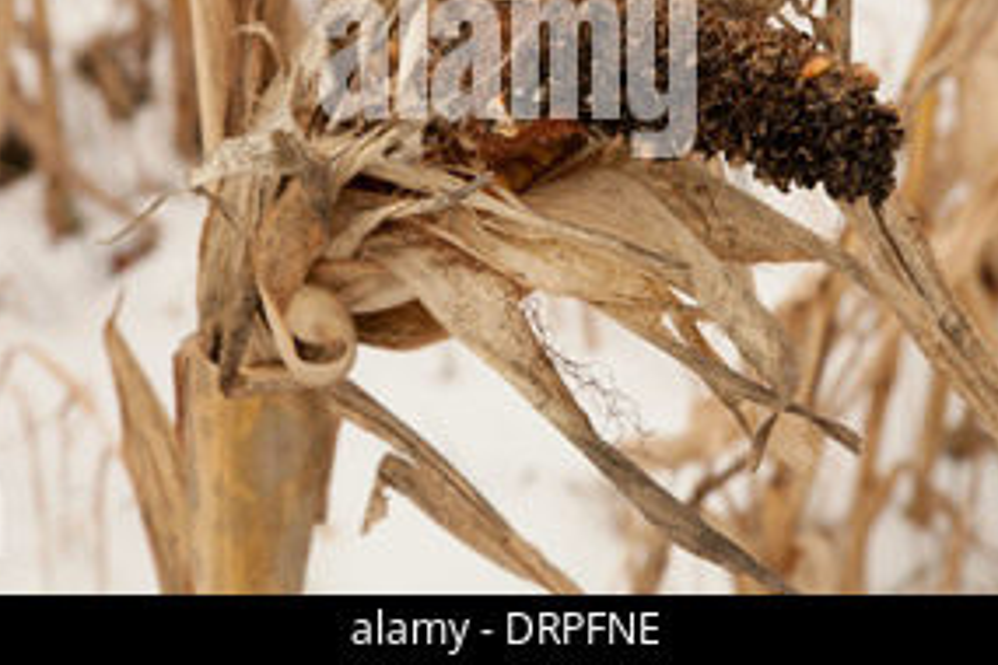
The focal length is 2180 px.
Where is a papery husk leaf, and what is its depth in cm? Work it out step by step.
Position in the image: (548, 390)
Edge pixels: (411, 246), (772, 589)
Apparent size = √((772 − 411)² + (589 − 246)²) = 498 px
Real size ≈ 11.4 cm
Distance = focal length × real size ÷ apparent size = 2180 × 11.4 ÷ 498 = 49.9 cm
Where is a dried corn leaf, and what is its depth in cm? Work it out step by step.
Position in the image: (152, 463)
Edge pixels: (117, 306), (183, 593)
Apparent size = √((183 − 117)² + (593 − 306)²) = 294 px
Real size ≈ 8.7 cm
Distance = focal length × real size ÷ apparent size = 2180 × 8.7 ÷ 294 = 64.5 cm
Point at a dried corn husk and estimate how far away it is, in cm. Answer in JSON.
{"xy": [593, 197], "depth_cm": 50.7}
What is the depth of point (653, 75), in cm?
47.2
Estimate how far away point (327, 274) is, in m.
0.533
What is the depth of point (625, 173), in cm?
50.9
